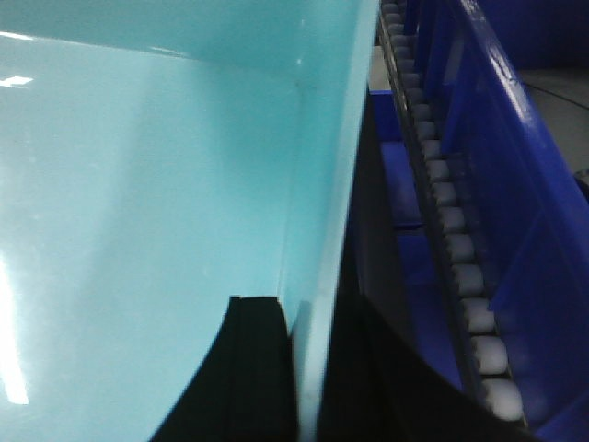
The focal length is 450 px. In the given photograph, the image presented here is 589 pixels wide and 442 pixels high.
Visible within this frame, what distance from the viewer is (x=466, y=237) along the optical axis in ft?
1.473

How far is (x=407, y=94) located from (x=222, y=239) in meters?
0.484

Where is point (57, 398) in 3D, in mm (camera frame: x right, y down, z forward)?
(-84, 68, 162)

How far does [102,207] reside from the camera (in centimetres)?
18.6

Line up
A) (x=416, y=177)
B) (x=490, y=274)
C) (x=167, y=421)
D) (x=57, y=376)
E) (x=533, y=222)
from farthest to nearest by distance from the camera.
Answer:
(x=416, y=177), (x=490, y=274), (x=533, y=222), (x=57, y=376), (x=167, y=421)

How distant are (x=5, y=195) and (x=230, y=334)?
142mm

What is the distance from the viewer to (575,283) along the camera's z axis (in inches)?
9.75

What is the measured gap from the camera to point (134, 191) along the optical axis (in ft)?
0.619

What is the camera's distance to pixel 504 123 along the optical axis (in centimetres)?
32.6

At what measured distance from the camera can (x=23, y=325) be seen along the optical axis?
16.9cm

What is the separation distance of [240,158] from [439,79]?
1.308ft

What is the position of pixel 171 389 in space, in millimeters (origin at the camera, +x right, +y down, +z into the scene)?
(-45, 68, 169)

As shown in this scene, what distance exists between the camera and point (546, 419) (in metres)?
0.302

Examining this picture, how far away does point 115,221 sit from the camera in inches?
7.31

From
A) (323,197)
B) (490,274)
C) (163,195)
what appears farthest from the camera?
(490,274)

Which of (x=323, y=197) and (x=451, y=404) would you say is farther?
(x=323, y=197)

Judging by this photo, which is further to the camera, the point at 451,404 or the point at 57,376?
the point at 57,376

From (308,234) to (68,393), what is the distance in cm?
10.9

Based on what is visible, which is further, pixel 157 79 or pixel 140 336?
pixel 157 79

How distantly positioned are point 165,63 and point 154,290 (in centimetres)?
9.9

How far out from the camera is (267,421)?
0.068 m

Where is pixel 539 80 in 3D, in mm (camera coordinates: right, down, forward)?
(319, -164, 601)

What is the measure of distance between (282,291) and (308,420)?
88 millimetres
